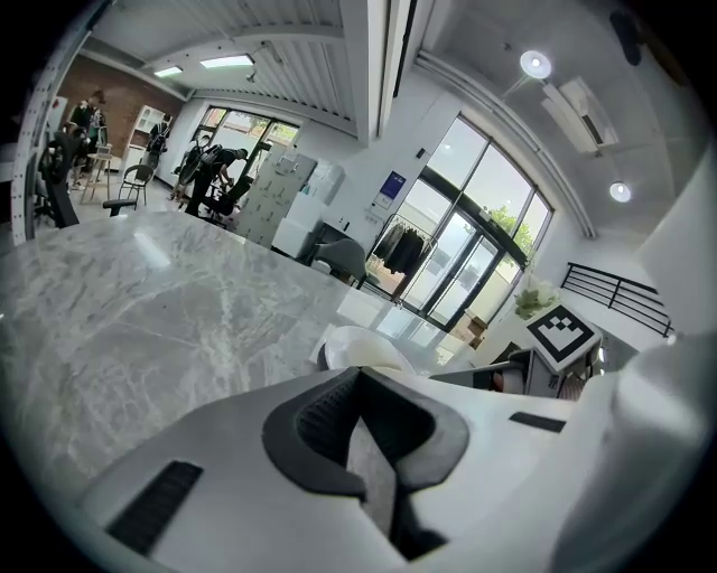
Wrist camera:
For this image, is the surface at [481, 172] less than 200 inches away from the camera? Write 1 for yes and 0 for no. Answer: 1
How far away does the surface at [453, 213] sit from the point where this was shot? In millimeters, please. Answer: 3014 millimeters, roughly.
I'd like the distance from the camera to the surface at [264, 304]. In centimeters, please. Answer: Approximately 23.1 centimeters.
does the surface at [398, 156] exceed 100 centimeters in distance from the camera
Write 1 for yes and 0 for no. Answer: 1
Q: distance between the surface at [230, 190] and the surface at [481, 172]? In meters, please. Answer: The distance is about 5.052 meters.
